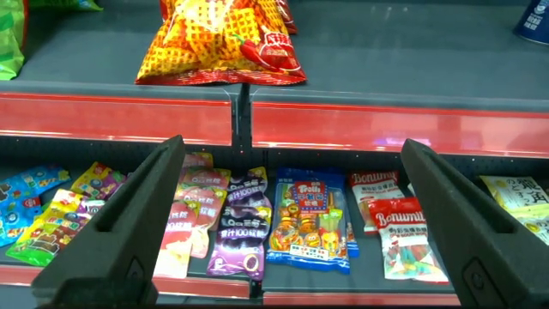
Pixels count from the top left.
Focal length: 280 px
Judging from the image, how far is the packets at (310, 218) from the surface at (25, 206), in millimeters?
~599 mm
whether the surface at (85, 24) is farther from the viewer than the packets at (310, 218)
no
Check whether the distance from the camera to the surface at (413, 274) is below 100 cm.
yes
